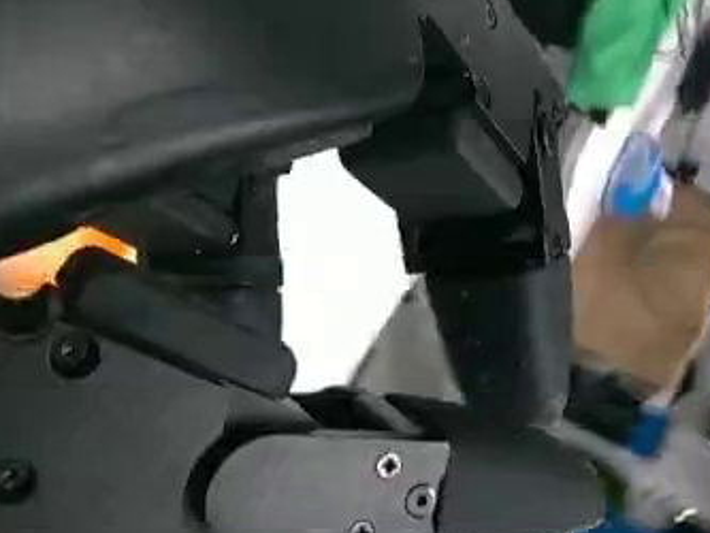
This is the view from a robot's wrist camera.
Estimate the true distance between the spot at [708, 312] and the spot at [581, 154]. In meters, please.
0.44
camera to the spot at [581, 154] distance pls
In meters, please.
1.00
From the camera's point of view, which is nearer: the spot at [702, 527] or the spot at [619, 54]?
spot at [619, 54]
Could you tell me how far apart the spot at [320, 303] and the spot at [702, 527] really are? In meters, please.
5.49
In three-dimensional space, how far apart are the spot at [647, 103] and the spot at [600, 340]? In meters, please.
0.38
